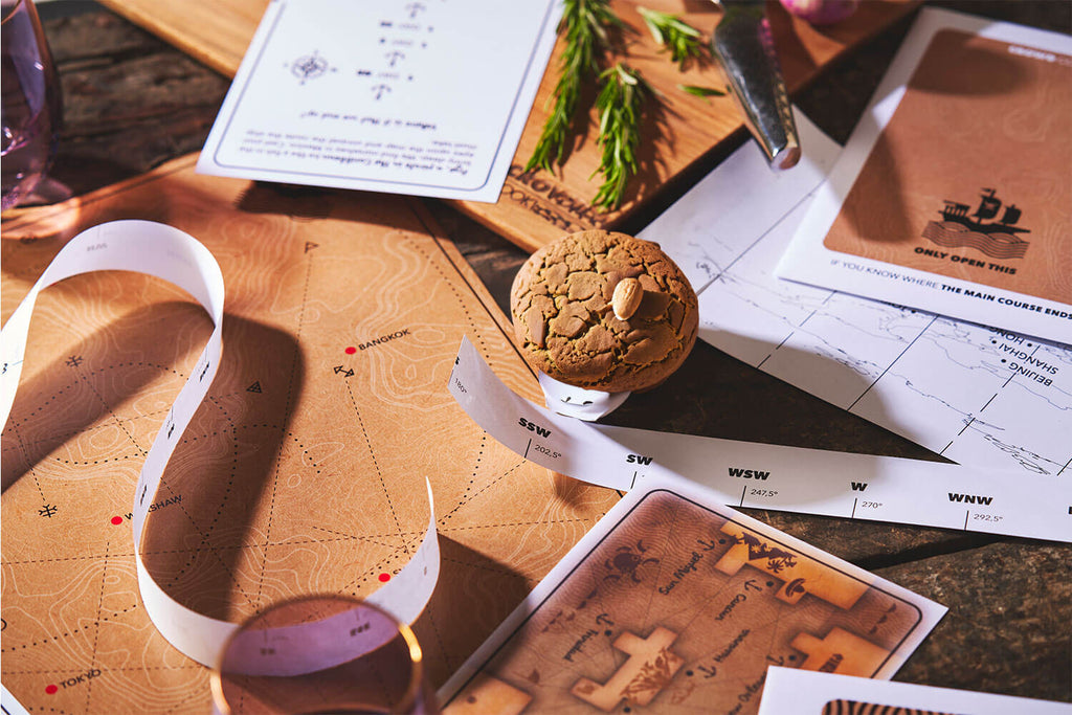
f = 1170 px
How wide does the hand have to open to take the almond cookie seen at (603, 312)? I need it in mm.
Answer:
64 millimeters
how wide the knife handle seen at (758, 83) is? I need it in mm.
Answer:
20 millimeters
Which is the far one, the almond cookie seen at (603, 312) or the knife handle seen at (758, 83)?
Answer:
the knife handle
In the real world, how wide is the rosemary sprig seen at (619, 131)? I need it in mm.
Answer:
16 millimeters
